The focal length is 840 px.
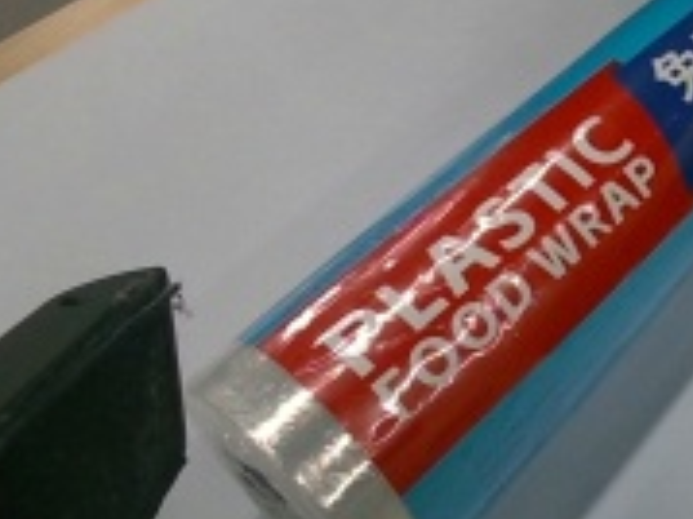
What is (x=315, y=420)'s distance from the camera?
0.149 metres

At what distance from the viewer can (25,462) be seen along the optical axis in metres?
0.071

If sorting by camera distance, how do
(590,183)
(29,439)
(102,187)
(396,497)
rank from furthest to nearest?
(102,187) > (590,183) > (396,497) > (29,439)

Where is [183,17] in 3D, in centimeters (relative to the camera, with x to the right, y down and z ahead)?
(-7.5, -11.4, 41.0)

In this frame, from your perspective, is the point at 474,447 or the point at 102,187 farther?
the point at 102,187

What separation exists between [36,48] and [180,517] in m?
0.339

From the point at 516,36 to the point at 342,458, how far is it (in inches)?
8.84

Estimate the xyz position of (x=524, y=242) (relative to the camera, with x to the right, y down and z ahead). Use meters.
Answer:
(0.036, -0.003, 0.165)

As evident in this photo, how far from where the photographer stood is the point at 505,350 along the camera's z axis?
15.9 centimetres

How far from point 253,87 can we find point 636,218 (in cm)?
20.9

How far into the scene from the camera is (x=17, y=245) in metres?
0.309

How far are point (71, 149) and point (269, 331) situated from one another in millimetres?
215

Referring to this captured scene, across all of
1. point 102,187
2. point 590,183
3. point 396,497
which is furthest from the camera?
point 102,187

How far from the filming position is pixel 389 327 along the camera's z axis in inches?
6.17

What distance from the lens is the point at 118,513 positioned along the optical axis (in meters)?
0.085

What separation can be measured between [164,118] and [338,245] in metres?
0.120

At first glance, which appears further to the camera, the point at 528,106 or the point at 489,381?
the point at 528,106

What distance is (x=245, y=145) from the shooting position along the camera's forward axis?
1.040 feet

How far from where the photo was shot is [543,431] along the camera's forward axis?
168 millimetres

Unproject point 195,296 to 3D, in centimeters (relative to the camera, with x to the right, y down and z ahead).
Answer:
(-4.4, 1.1, 26.4)

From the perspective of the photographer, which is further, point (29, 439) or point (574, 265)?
point (574, 265)

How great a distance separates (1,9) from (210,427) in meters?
2.033

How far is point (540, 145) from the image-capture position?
0.178 m
